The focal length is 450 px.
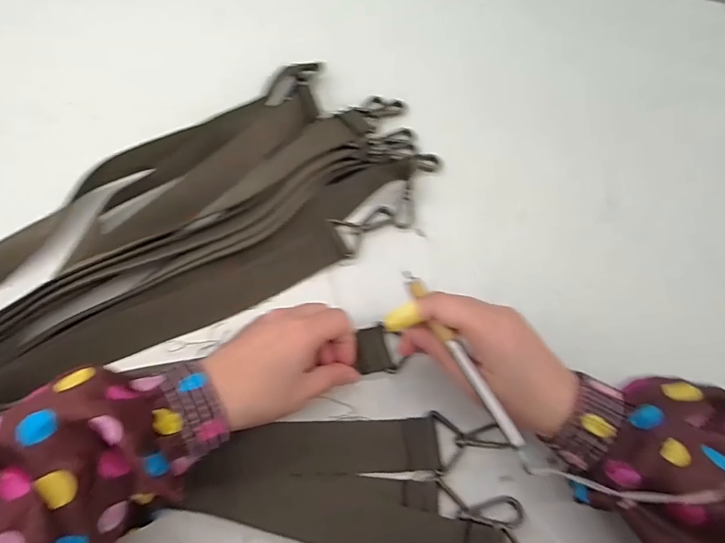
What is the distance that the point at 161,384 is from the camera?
266mm

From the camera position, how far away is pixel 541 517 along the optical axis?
0.326 m

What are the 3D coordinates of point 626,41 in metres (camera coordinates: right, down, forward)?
(0.355, -0.313, 0.616)

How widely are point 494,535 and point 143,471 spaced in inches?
8.76

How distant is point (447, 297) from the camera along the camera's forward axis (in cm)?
30.3

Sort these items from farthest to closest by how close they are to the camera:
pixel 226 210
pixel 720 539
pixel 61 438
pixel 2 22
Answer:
pixel 2 22
pixel 226 210
pixel 720 539
pixel 61 438

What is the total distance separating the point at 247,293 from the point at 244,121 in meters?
0.168

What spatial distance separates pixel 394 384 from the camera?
35.8cm

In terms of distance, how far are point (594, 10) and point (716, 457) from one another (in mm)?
586

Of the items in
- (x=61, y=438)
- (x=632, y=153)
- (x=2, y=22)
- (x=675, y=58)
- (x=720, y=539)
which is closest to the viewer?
(x=61, y=438)

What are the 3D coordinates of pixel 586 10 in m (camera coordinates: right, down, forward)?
(0.311, -0.365, 0.629)

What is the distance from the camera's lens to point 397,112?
494 mm

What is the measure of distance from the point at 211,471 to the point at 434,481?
153 millimetres

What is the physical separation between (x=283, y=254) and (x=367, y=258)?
0.078 m

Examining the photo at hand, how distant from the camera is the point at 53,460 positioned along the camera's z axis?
0.710ft

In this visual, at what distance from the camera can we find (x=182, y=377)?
0.891ft

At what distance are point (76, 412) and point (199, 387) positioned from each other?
66 millimetres

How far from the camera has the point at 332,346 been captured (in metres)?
0.344

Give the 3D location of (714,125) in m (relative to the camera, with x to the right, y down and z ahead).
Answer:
(0.438, -0.185, 0.583)

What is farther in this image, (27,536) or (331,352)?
(331,352)

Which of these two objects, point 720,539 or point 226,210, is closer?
point 720,539

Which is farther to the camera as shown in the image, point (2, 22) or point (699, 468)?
point (2, 22)

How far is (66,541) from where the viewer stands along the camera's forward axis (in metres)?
0.222
